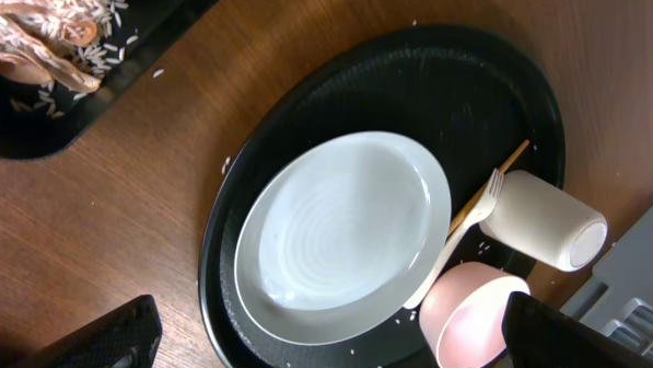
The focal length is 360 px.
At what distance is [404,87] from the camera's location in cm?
26.3

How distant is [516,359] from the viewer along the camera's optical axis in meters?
0.088

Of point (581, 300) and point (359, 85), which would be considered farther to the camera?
point (581, 300)

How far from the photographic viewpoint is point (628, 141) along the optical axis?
41.6 cm

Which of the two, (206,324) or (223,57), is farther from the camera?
(206,324)

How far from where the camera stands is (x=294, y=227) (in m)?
0.268

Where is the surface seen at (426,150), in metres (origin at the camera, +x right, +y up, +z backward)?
(0.075, 0.025, -0.265)

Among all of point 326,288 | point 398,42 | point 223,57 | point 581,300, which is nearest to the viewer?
point 223,57

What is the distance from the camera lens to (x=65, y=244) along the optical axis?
0.215 metres

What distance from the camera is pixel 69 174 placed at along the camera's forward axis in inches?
7.98

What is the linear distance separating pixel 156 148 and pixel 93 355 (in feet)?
0.541

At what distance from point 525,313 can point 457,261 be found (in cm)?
29.8

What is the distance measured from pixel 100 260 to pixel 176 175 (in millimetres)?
72

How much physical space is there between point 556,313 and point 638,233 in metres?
0.574

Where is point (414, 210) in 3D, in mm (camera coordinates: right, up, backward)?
(76, -23, -307)

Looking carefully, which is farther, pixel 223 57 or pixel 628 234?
pixel 628 234

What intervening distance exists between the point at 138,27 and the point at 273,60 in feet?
0.246

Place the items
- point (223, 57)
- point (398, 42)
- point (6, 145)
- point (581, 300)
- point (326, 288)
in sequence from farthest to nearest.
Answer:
point (581, 300) → point (326, 288) → point (398, 42) → point (223, 57) → point (6, 145)

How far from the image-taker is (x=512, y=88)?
0.303 meters

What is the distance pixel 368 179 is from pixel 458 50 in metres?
0.118

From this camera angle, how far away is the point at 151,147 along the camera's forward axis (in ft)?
0.703

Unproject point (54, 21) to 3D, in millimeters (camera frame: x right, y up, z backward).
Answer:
(-130, 78, -172)

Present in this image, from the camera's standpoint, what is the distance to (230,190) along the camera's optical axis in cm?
22.1
